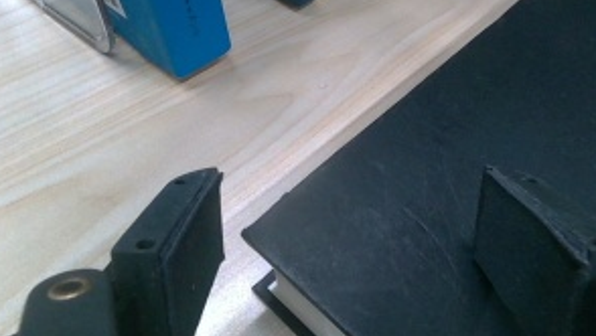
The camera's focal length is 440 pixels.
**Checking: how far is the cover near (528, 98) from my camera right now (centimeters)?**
14.2

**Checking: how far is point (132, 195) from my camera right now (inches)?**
6.2

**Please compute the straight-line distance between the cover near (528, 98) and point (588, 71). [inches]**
1.2

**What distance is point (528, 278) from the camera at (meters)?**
0.075

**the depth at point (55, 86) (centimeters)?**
18.7

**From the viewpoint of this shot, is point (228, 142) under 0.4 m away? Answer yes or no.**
yes

